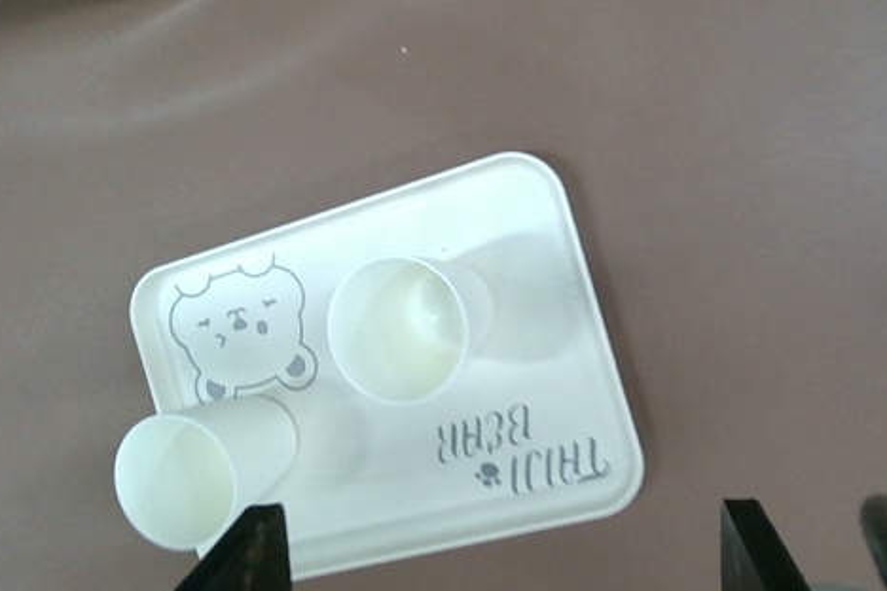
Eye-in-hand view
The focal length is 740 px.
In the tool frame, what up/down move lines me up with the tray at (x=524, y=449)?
Down: 95 mm.
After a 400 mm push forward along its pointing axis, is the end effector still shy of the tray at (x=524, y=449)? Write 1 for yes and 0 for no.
0
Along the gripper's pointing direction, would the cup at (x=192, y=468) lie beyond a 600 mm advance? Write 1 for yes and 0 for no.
0
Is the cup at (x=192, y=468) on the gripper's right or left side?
Left.
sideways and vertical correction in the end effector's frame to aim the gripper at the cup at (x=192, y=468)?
Left: 192 mm, down: 96 mm.
